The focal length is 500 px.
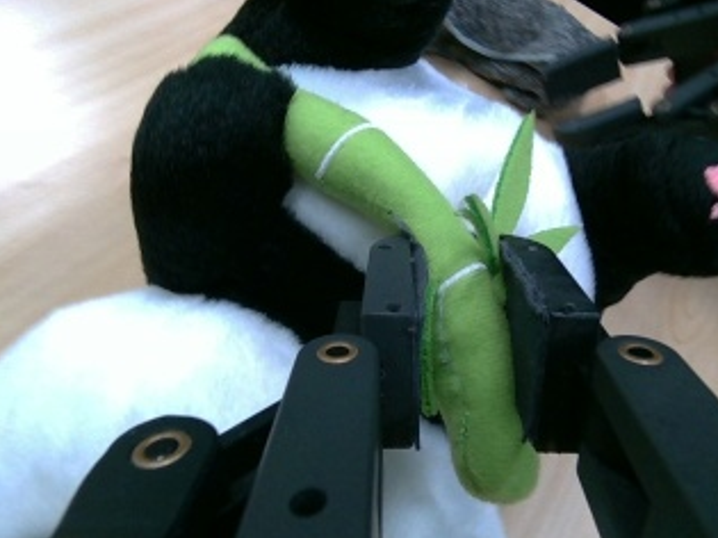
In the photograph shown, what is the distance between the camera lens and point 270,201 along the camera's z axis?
0.453 ft

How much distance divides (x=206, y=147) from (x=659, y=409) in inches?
4.46

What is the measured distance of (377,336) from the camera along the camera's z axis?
7.7cm

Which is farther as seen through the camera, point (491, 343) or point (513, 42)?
point (513, 42)

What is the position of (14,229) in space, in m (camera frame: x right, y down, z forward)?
(-0.154, -0.018, 0.237)

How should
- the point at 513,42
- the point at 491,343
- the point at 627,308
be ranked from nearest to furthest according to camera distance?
the point at 491,343 → the point at 627,308 → the point at 513,42

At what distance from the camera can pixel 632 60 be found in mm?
249

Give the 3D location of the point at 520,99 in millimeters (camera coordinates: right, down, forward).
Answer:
(114, -120, 339)

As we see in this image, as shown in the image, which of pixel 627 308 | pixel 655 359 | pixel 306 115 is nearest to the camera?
pixel 655 359

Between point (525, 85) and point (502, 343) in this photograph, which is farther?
point (525, 85)

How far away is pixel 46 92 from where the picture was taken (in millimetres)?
282

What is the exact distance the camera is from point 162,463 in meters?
0.058

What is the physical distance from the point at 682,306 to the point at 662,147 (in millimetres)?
169

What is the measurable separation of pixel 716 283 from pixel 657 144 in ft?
0.638

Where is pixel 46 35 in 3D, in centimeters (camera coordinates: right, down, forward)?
(-17.9, -13.5, 30.4)

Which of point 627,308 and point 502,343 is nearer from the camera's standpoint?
point 502,343

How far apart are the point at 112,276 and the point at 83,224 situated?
0.033 m

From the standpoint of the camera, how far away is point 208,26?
0.332 m

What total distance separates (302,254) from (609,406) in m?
0.089

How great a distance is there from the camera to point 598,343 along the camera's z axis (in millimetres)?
73

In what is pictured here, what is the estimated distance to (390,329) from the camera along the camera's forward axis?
0.252 feet

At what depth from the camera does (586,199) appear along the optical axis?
0.160m
